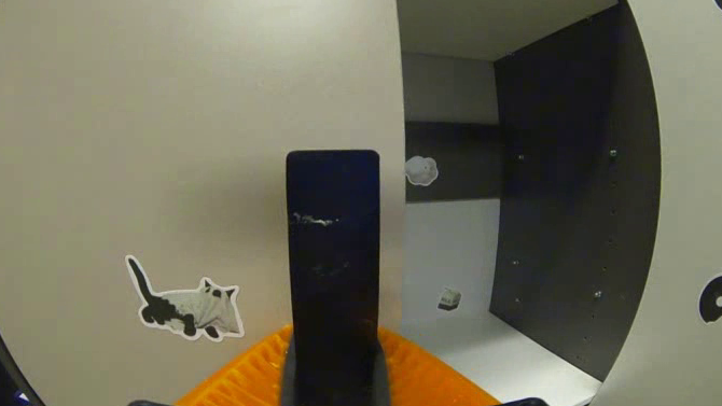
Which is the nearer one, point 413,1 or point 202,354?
point 202,354

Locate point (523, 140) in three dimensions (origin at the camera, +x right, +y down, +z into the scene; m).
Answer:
(0.213, -0.088, 0.408)

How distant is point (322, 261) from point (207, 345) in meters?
0.09

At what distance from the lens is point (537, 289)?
0.39m

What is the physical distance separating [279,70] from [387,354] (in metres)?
0.14

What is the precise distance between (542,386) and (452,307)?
217 mm

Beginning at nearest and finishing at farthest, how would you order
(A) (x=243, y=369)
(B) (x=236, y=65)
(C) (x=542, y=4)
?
1. (A) (x=243, y=369)
2. (B) (x=236, y=65)
3. (C) (x=542, y=4)

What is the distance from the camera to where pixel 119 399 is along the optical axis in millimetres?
135

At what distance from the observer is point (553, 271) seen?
36.3 cm

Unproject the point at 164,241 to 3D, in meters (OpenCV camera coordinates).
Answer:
(-0.084, 0.021, 0.131)

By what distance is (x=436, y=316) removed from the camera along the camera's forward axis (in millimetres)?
492

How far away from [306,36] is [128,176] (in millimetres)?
105

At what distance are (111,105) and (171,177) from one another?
0.05 meters

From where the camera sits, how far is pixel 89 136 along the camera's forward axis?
0.12m

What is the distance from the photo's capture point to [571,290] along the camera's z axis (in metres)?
0.33

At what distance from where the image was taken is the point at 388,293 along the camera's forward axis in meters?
0.15

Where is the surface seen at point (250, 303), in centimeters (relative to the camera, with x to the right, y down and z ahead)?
(-4.8, 5.2, 14.2)

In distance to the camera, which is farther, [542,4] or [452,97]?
[452,97]

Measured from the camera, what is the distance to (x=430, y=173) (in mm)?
446

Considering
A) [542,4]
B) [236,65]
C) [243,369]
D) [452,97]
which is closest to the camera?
[243,369]

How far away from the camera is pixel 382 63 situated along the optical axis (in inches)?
5.49

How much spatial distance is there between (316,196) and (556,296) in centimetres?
37.8
